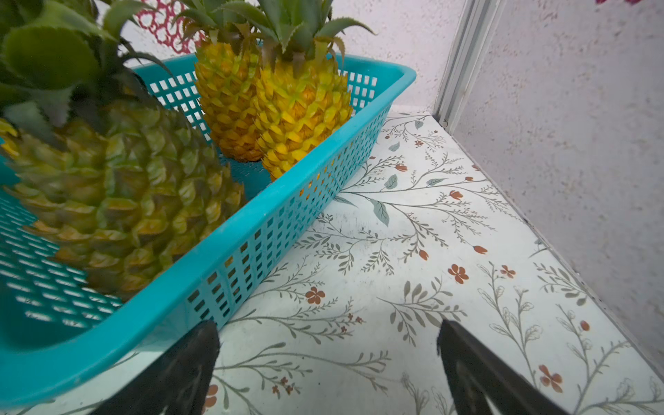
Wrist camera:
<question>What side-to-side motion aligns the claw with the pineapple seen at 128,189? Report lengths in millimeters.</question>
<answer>Left by 93mm.</answer>
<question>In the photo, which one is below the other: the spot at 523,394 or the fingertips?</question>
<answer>The spot at 523,394.</answer>
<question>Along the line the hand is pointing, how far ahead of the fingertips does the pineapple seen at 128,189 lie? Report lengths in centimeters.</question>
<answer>Around 3.5cm.</answer>
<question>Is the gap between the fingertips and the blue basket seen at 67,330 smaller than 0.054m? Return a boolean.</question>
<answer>False</answer>
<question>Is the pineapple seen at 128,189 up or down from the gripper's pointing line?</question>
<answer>Up.</answer>
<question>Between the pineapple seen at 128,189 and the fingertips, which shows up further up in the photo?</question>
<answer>The pineapple seen at 128,189.</answer>
